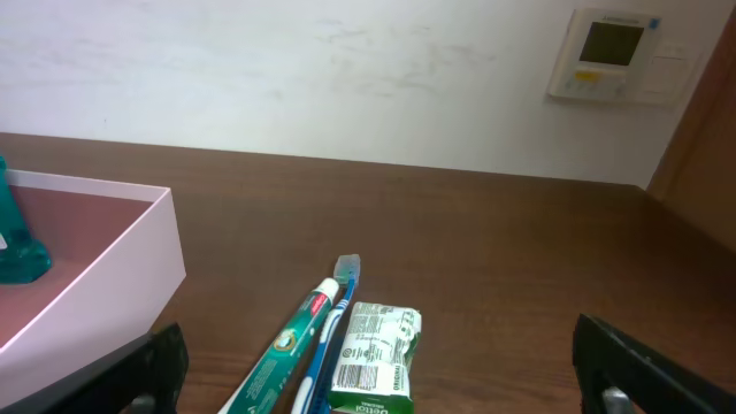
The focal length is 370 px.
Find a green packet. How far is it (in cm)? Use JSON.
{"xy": [369, 391], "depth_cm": 23.2}
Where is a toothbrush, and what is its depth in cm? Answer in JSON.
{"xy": [346, 275], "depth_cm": 35.2}
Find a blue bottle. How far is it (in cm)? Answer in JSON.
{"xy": [24, 254], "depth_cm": 30.7}
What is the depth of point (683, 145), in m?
0.62
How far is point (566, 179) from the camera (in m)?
0.67
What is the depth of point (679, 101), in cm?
60.5
